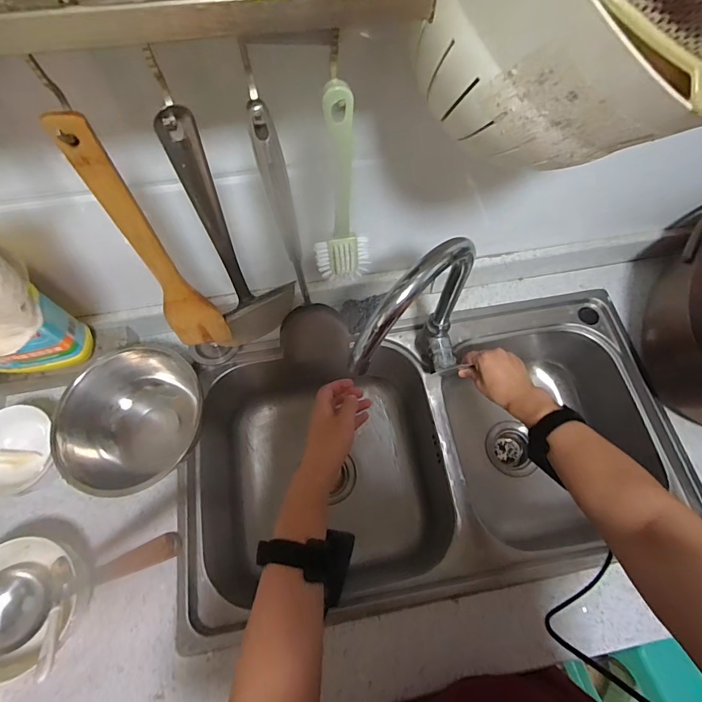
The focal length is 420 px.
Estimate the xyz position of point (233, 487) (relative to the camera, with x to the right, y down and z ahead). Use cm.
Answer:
(-21.3, 24.6, 76.0)

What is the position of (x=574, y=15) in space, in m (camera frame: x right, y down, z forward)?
(0.102, -0.153, 0.185)

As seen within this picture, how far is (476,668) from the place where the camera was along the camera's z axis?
1.733 feet

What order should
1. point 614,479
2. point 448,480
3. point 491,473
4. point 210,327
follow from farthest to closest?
point 491,473 > point 448,480 > point 210,327 > point 614,479

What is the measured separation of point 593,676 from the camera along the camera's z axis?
100.7cm

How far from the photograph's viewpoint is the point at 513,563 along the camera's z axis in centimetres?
58.0

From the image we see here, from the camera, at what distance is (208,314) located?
1.547 ft

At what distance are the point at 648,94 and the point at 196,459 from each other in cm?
67.4

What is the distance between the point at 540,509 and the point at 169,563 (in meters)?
0.626

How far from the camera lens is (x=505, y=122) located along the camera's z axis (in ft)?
0.824

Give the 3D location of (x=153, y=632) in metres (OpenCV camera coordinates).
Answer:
(-0.257, 0.367, 0.552)

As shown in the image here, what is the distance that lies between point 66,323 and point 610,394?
2.881 ft

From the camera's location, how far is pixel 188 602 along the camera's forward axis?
566 mm

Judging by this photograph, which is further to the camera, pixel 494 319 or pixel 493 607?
pixel 494 319

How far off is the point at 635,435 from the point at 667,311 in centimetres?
21.8

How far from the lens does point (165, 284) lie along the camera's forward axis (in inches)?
16.34

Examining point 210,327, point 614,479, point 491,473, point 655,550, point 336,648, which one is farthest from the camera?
point 491,473

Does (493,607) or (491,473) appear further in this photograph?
(491,473)

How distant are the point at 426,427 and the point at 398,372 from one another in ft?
0.468

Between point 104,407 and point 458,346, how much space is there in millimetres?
574

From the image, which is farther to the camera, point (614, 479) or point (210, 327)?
point (210, 327)

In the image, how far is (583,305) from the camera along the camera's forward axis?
0.748 m

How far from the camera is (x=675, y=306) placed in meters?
0.599
